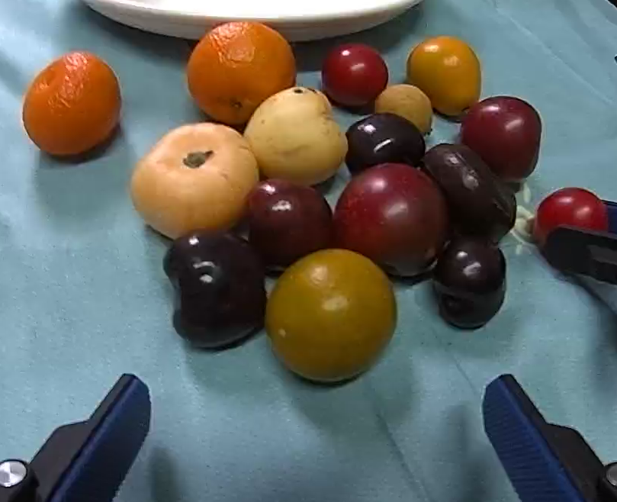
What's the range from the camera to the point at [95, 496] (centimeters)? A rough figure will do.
8 centimeters.
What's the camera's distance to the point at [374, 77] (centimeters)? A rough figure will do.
Around 20 centimeters.
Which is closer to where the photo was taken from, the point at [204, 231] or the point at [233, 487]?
The point at [233, 487] is closer.
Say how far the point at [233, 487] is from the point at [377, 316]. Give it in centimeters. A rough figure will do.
Roughly 6 centimeters.
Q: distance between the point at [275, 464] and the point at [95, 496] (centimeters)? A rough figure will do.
roughly 6 centimeters
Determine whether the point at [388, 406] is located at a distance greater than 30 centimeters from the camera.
no
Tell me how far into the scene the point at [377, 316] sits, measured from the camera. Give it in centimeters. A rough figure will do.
Close to 13 centimeters.
